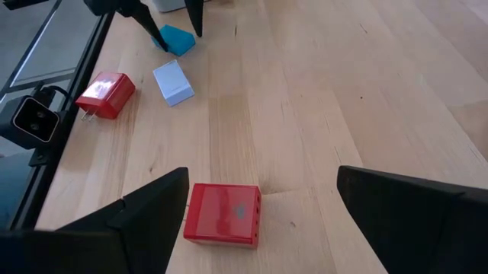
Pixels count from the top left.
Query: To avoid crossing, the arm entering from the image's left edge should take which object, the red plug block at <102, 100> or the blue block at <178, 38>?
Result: The red plug block.
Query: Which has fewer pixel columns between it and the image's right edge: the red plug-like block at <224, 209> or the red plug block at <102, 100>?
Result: The red plug-like block.
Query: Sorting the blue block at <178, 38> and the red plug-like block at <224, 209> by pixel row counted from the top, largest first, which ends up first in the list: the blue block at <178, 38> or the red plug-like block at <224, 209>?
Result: The red plug-like block.
